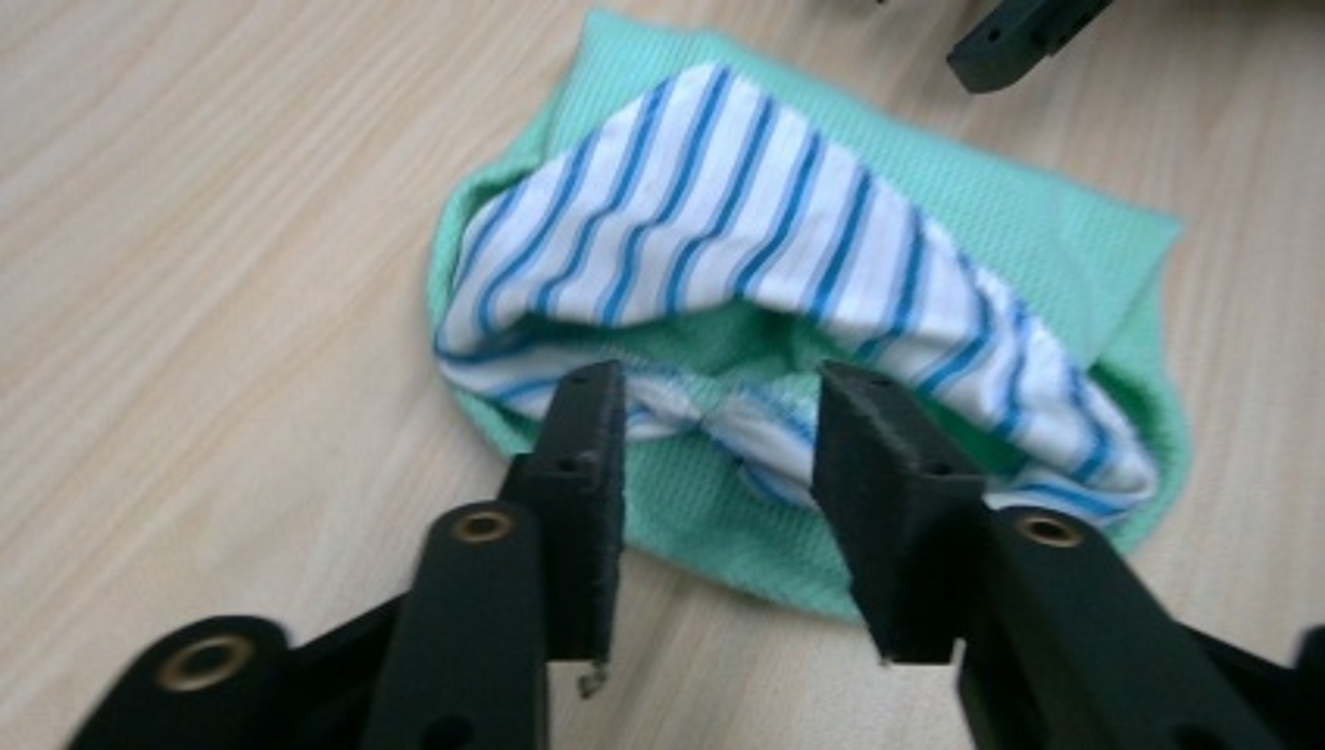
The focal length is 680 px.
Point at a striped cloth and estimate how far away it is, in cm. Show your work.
Position in the image: (704, 210)
Endpoints: (765, 496), (874, 174)
Apparent size = √((874 − 765)² + (496 − 174)²) = 340 px
Real size ≈ 7.3 cm
Distance from the camera = focal length × real size ÷ apparent size = 680 × 7.3 ÷ 340 = 14.6 cm
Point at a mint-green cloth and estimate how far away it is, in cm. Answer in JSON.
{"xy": [1073, 245], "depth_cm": 16.4}
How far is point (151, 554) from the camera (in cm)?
14.4
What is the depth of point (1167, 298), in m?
0.18
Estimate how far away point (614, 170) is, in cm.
15.9
